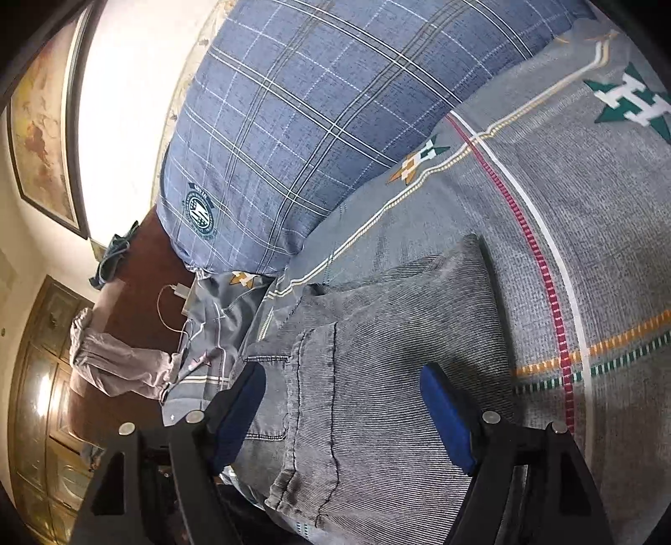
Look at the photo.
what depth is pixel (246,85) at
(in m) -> 0.32 meters.
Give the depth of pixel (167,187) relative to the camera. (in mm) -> 565 millimeters.
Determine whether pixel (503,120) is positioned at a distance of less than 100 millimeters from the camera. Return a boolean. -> False
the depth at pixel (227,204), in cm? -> 52 centimeters.
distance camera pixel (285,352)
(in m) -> 0.31 meters.
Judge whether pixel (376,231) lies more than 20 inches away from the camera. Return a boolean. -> False
